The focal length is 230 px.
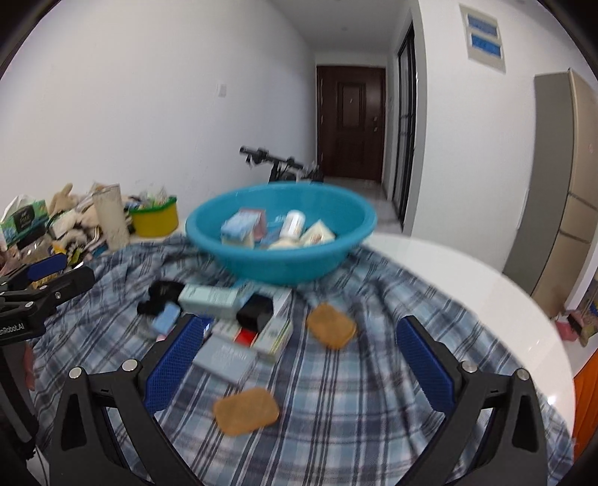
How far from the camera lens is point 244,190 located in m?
0.525

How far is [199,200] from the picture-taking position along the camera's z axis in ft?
3.857

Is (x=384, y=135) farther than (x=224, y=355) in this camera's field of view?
Yes

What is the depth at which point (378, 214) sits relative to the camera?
2.658 m

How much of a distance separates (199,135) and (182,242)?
892 mm

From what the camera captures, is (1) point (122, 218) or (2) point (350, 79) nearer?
(1) point (122, 218)

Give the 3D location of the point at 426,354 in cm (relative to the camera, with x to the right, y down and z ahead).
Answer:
(4.8, 3.9, 6.9)

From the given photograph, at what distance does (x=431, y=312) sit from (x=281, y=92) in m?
2.436

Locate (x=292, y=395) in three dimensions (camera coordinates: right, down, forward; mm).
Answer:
(-5, 152, 205)

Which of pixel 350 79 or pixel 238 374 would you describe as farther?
pixel 350 79

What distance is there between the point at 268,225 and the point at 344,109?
378.4 centimetres

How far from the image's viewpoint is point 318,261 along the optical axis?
324 mm

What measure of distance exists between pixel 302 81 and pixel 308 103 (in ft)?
1.484

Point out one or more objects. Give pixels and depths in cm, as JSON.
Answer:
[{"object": "basin", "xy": [280, 232], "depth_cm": 44.2}]

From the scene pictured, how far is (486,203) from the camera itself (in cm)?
119.9

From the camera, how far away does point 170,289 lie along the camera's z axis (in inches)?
10.83

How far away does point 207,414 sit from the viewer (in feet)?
0.587

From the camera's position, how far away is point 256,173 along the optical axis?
1.809 meters
